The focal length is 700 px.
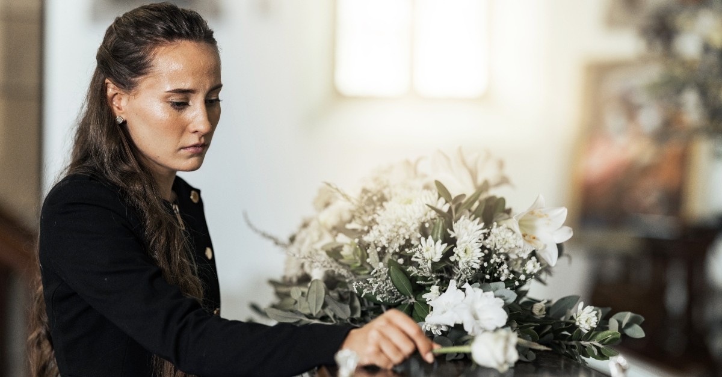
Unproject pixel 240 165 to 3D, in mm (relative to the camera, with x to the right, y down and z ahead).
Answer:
(-503, -98, 2941)

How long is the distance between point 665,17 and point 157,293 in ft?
13.7

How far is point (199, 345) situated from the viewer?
103 centimetres

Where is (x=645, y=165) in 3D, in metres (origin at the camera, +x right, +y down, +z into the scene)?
(1.83, -0.15, 4.50)

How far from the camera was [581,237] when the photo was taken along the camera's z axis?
4465 mm

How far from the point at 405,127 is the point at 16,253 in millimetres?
1824

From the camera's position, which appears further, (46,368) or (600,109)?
(600,109)

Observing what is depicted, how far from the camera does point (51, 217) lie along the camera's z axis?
118 centimetres

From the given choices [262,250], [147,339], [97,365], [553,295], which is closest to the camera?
[147,339]

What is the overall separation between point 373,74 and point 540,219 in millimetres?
2253

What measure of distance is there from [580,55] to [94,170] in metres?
3.53

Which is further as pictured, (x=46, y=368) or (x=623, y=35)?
(x=623, y=35)

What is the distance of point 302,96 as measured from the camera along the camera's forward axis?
312 cm

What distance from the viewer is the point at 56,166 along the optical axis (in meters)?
2.76

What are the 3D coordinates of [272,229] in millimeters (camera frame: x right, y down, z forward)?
(-376, 177, 2994)

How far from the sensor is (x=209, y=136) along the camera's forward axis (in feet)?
4.42

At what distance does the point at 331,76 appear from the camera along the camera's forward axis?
10.6 feet

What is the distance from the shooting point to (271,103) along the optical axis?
119 inches

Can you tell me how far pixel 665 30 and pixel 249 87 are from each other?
2.86 meters

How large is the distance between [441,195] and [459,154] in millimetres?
223

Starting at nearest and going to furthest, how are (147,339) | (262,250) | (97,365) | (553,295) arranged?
(147,339), (97,365), (262,250), (553,295)

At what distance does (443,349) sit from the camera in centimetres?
102

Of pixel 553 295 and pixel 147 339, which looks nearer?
pixel 147 339
